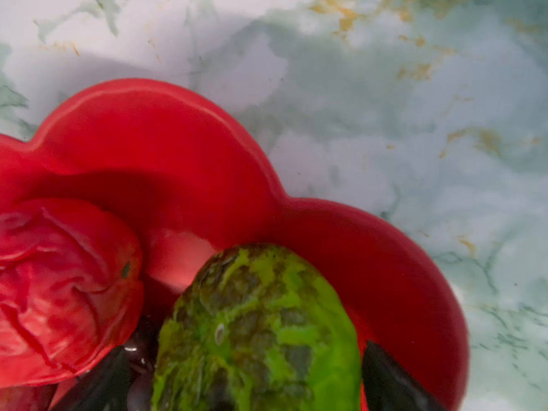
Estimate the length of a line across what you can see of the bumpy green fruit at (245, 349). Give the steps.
True size ≈ 6.4 cm
Edge pixels: (159, 349), (358, 349)
Size in pixels = 358 − 159 = 199 px
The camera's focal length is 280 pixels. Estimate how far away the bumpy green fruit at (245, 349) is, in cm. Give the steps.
Depth = focal length × true size ÷ size in pixels = 280 × 6.4 ÷ 199 = 9.0 cm
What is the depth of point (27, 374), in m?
0.091
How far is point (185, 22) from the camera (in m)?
0.125
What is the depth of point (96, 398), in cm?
7.2
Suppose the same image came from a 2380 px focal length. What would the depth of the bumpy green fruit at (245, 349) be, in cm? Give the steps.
Depth = focal length × true size ÷ size in pixels = 2380 × 6.4 ÷ 199 = 76.5 cm
